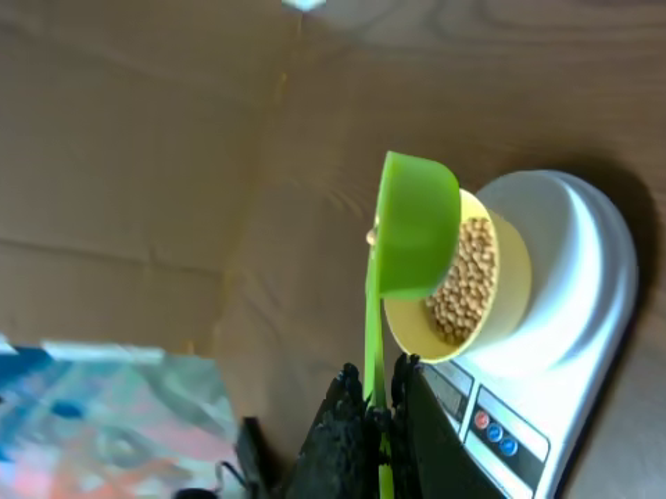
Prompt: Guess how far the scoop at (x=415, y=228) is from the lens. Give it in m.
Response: 0.117 m

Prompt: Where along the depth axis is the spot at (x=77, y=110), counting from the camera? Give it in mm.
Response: 857 mm

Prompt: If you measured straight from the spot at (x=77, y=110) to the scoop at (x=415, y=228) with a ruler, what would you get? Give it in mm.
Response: 921 mm

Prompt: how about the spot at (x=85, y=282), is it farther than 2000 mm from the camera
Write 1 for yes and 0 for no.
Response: 0

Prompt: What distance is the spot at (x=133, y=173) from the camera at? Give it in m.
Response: 0.927 m

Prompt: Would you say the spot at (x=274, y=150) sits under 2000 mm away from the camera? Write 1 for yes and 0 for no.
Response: 1

